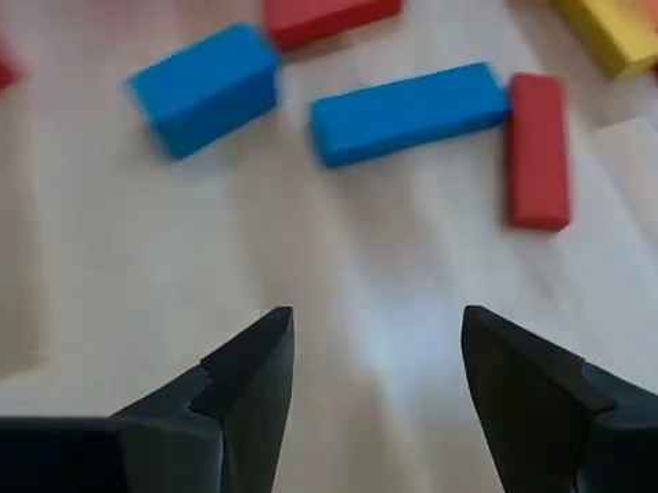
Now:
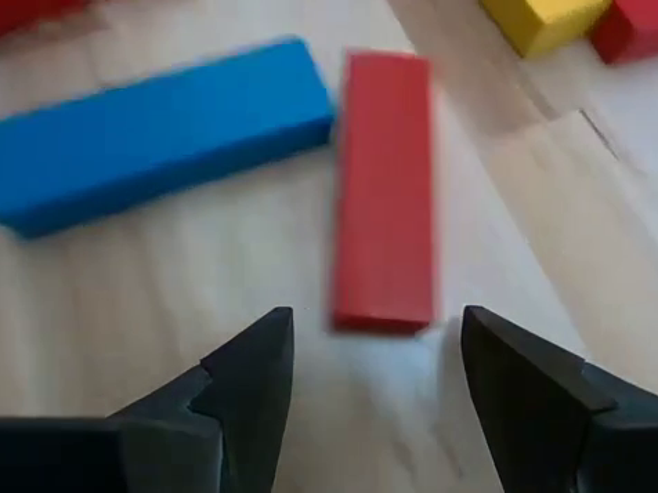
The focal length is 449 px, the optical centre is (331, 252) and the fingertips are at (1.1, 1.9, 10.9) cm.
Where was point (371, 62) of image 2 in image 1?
[529, 80]
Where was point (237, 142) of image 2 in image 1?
[456, 121]
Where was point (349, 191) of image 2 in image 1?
[517, 150]
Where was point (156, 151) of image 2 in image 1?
[414, 123]
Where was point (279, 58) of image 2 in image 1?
[474, 73]
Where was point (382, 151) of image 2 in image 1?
[538, 131]
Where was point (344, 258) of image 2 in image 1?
[519, 186]
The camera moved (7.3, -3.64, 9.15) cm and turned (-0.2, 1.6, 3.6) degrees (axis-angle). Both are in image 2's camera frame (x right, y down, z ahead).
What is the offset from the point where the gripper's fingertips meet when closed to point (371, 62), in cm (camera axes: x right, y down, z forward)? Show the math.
Match in image 1: (529, 80)
Lens distortion: small
Without the rotation = (529, 80) rotated by (0.2, -1.6, -3.6) degrees = (503, 69)
Parallax in x = 503 - 371 = 132 px
Pixels from centre = 503 - 331 = 172 px
Depth = (focal length · move right - pixels from centre · move ahead) / parallax = (449 · 7.3 - 172 · 9.15) / 132 = (3277.7 - 1573.8) / 132 = 1703.9 / 132 = 12.9 cm
Right of the camera = (x - centre x) · depth / focal length = (371 - 331) · 12.9 / 449 = 1.1 cm
Down from the camera = (y - centre y) · depth / focal length = (62 - 252) · 12.9 / 449 = -5.5 cm
Offset = (right, down, depth) - fingertips = (1.1, -5.5, 12.9) - (1.1, 1.9, 10.9) = (0.0, -7.4, 2.0) cm
Between the fingers? no
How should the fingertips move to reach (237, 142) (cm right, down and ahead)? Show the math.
Match in image 1: (456, 121)
Lens distortion: small
Without the rotation = (456, 121) rotated by (0.2, -1.6, -3.6) degrees = (434, 113)
Parallax in x = 434 - 237 = 197 px
Pixels from centre = 434 - 331 = 103 px
Depth = (focal length · move right - pixels from centre · move ahead) / parallax = (449 · 7.3 - 103 · 9.15) / 197 = (3277.7 - 942.45) / 197 = 2335.25 / 197 = 11.9 cm
Right of the camera = (x - centre x) · depth / focal length = (237 - 331) · 11.9 / 449 = -2.5 cm
Down from the camera = (y - centre y) · depth / focal length = (142 - 252) · 11.9 / 449 = -2.9 cm
Offset = (right, down, depth) - fingertips = (-2.5, -2.9, 11.9) - (1.1, 1.9, 10.9) = (-3.6, -4.8, 1.0) cm
Between the fingers? no
